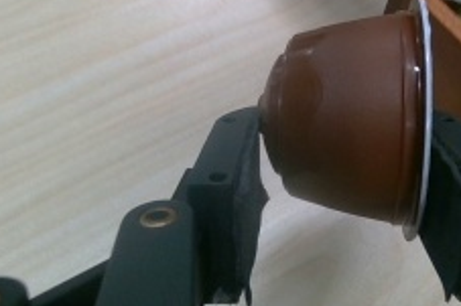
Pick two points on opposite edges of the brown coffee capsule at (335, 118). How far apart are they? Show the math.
Real size ~ 3.6 cm
Endpoints: (260, 118), (431, 118)
Size in the image = 431 - 260 = 171 px
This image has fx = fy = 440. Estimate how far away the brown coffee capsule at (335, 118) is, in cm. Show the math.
Depth = focal length * real size / size in the image = 440 * 3.6 / 171 = 9.3 cm
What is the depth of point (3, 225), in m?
0.159
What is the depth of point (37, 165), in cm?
17.1
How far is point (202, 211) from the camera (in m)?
0.073
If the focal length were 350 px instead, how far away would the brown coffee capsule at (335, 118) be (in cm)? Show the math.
Depth = focal length * real size / size in the image = 350 * 3.6 / 171 = 7.4 cm
